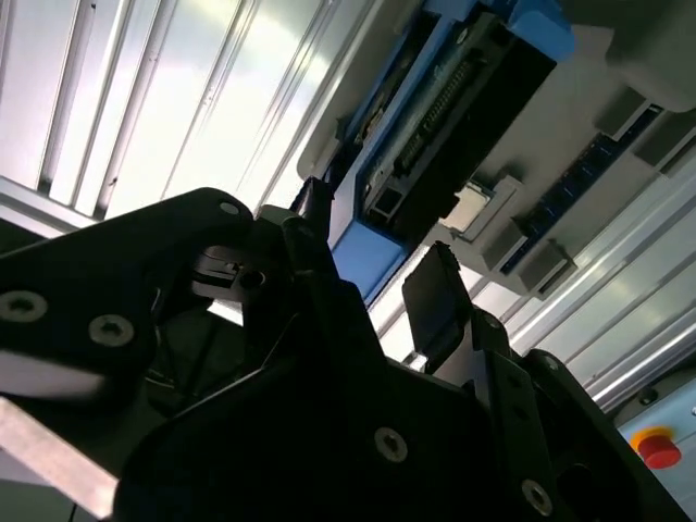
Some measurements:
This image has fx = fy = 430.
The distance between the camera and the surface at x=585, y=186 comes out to 26.3 cm.
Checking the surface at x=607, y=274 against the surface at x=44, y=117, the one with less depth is the surface at x=44, y=117.
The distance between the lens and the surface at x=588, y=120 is 26.5 cm.
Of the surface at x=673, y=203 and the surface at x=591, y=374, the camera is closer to the surface at x=673, y=203.
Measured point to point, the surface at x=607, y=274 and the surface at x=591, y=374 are 11.4 cm apart.
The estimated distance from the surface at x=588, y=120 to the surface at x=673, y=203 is 10.2 cm.
